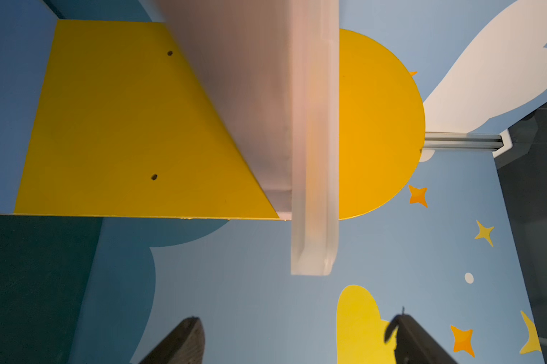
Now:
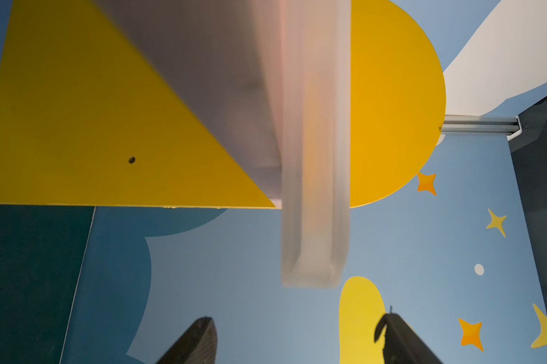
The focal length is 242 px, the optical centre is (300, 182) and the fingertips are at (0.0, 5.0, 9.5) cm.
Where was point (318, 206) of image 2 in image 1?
[317, 209]
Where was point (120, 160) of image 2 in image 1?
[143, 176]
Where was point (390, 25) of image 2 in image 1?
[374, 62]
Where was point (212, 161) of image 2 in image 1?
[228, 177]
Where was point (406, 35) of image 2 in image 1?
[389, 71]
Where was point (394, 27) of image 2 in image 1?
[378, 64]
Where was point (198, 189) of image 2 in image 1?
[212, 201]
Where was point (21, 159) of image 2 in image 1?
[56, 175]
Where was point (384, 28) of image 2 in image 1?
[369, 65]
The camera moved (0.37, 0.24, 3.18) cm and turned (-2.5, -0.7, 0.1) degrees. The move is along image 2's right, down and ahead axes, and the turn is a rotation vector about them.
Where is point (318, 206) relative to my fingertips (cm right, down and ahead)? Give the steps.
In image 1: (317, 209)
Lens distortion: small
Corrected for the turn = (317, 209) rotated by (2.5, 0.7, -0.1) degrees = (320, 198)
Disparity in y = 198 - 206 = -8 px, too small to triangulate
Estimated depth ≈ 6.9 cm
Right of the camera = (x - centre x) × depth / focal length = (318 - 300) × 6.9 / 242 = 0.5 cm
Down from the camera = (y - centre y) × depth / focal length = (206 - 182) × 6.9 / 242 = 0.7 cm
From the fingertips = (right, down, depth) - fingertips = (0.5, 0.7, 6.9) - (0.0, 5.0, 9.5) = (0.5, -4.3, -2.6) cm
Would the fingertips close on that exact spot? no
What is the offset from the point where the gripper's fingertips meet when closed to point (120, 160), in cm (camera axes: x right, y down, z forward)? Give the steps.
In image 1: (143, 176)
Lens distortion: small
Corrected for the turn = (143, 176) rotated by (2.5, 0.7, -0.1) degrees = (147, 166)
Disparity in x = 147 - 120 = 27 px
Pixels from centre = 147 - 300 = -153 px
Depth = (focal length × move right - pixels from centre × move ahead) / disparity = (242 × 0.37 - (-153) × 3.18) / 27 = (89.54 - (-486.54)) / 27 = 576.08 / 27 = 21.3 cm
Right of the camera = (x - centre x) × depth / focal length = (120 - 300) × 21.3 / 242 = -15.8 cm
Down from the camera = (y - centre y) × depth / focal length = (160 - 182) × 21.3 / 242 = -1.9 cm
From the fingertips = (right, down, depth) - fingertips = (-15.8, -1.9, 21.3) - (0.0, 5.0, 9.5) = (-15.8, -6.9, 11.8) cm
Would the fingertips close on that exact spot? no
